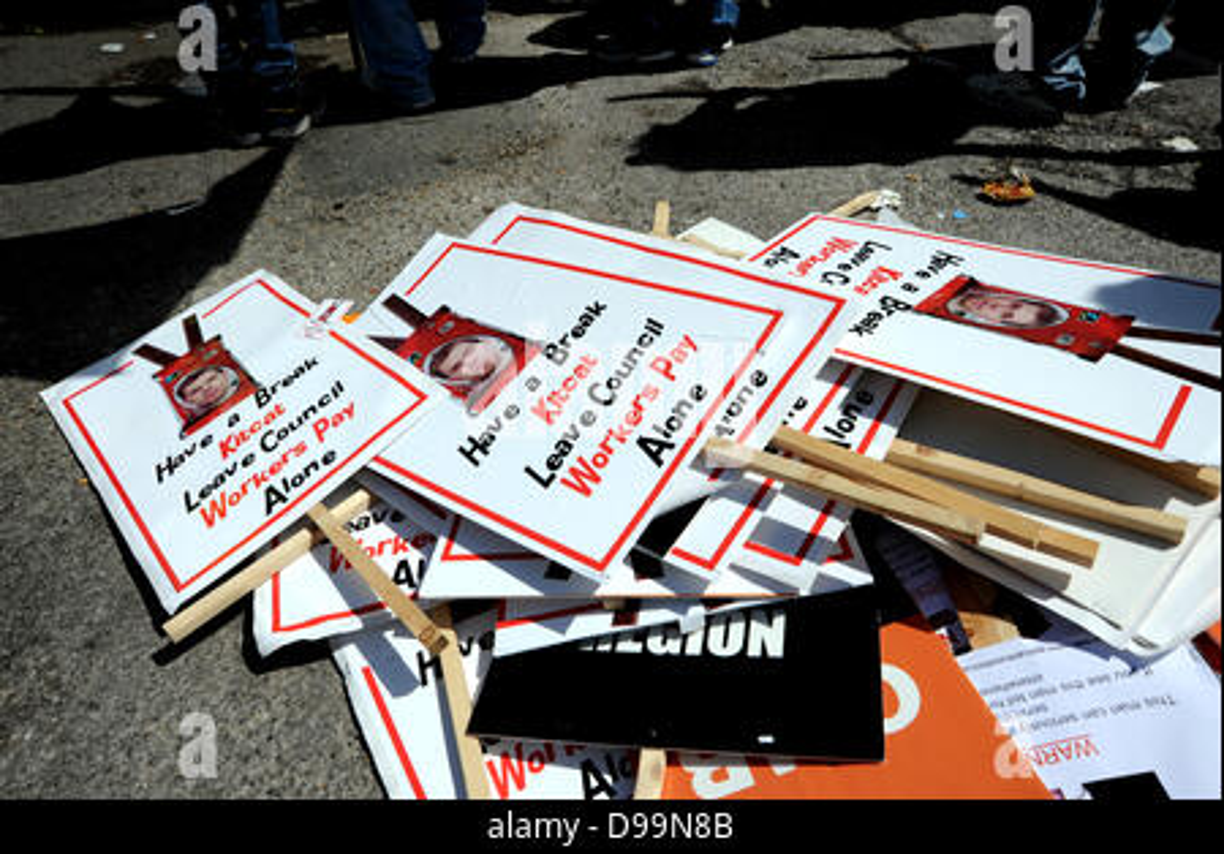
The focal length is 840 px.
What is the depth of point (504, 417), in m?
1.01
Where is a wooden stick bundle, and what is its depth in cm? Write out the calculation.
Location: (939, 496)
Opposite edges: (773, 436), (1094, 556)
Size in the image = √((1094 - 773)² + (556 - 436)²) = 343 px
Physical size ≈ 34.6 cm
Distance from the camera = focal length × physical size / size in the image = 840 × 34.6 / 343 = 84.7 cm
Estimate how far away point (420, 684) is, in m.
0.92
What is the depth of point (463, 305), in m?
1.19
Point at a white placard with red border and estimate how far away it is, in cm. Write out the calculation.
Location: (572, 390)
Opposite edges: (376, 460), (844, 319)
Size in the image = √((844 - 376)² + (460 - 319)²) = 489 px
Physical size ≈ 58.7 cm
Distance from the camera = focal length × physical size / size in the image = 840 × 58.7 / 489 = 100.8 cm
